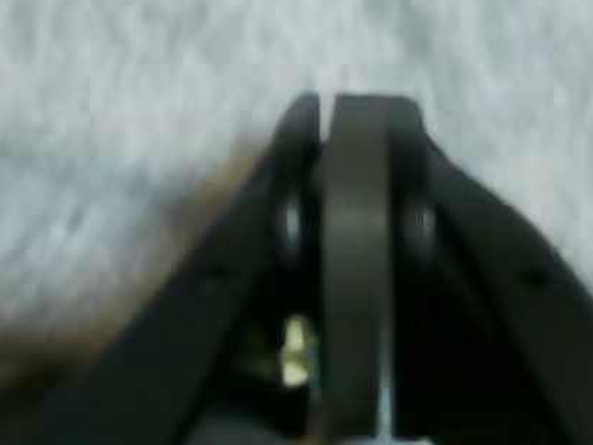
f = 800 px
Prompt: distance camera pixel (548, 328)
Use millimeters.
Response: 73 mm

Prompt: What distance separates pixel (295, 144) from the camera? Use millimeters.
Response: 103 mm

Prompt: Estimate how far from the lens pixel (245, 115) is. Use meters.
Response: 0.136 m

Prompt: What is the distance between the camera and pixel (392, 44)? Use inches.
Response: 5.5 in

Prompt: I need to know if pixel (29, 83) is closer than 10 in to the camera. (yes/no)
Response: Yes

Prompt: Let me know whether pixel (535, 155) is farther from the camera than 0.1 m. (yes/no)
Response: Yes

